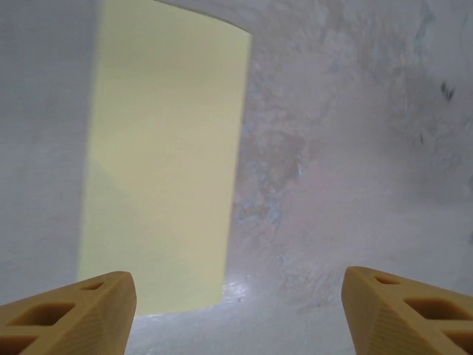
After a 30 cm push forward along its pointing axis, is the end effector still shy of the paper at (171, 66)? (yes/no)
No
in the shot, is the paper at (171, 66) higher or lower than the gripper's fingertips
Higher
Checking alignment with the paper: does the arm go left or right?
Left
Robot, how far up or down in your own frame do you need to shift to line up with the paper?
Up: 5.3 cm
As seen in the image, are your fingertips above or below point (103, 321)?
Above
